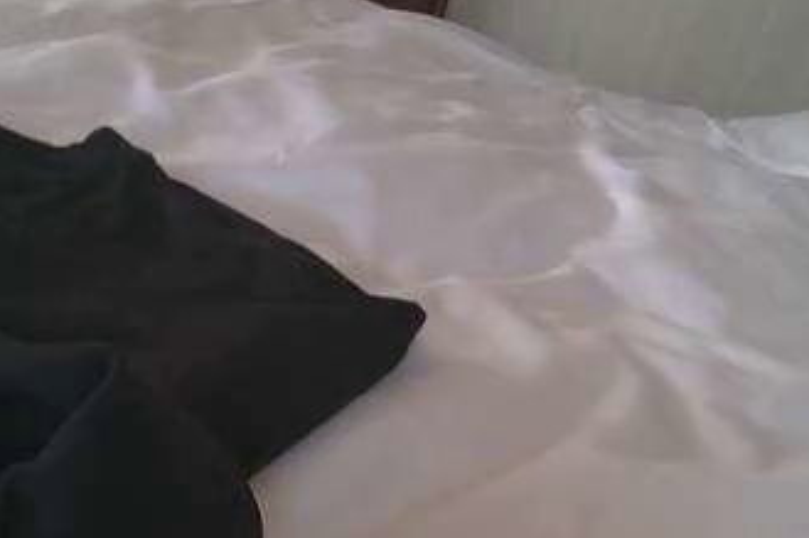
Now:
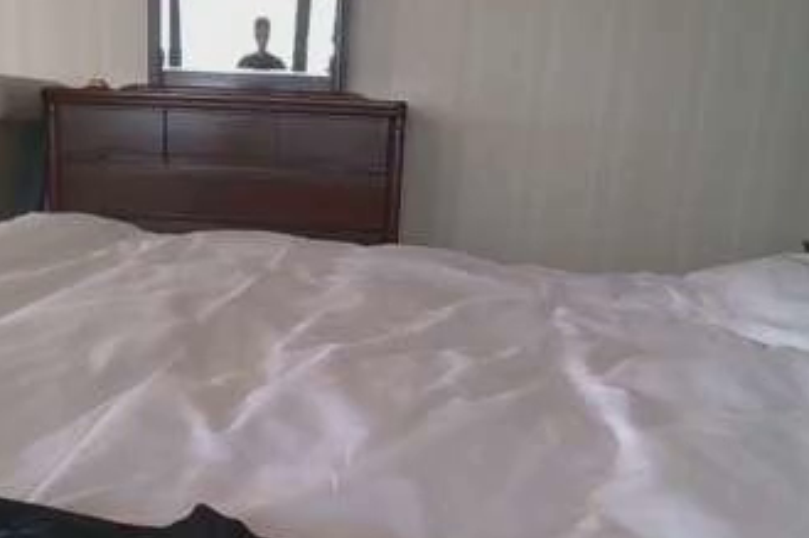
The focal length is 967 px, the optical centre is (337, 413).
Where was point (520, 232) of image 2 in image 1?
[565, 66]
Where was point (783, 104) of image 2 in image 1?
out of view
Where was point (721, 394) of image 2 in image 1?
[744, 199]
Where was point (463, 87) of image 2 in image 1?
out of view
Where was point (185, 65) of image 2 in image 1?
out of view
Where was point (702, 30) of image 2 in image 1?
out of view
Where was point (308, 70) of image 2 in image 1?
out of view
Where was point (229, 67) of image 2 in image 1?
out of view
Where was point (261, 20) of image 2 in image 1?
out of view
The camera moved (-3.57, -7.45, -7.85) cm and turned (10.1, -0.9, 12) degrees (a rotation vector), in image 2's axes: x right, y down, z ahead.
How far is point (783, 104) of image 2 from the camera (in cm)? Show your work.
In image 1: out of view, so can't triangulate
Depth ≈ 323.4 cm
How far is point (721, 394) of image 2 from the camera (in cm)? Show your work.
In image 1: (744, 199)
Lens distortion: small
Without the rotation = (744, 199) rotated by (-10.1, 0.9, -12) degrees = (715, 292)
Shift in y = 292 − 394 = -102 px
Pixels from centre = 292 − 413 = -121 px
Depth = (focal length × move down − pixels from centre × move ahead) ÷ shift = (967 × (-7.45) − (-121) × (-7.85)) ÷ (-102) = (-7204.15 − 949.85) ÷ (-102) = -8154 ÷ (-102) = 79.9 cm
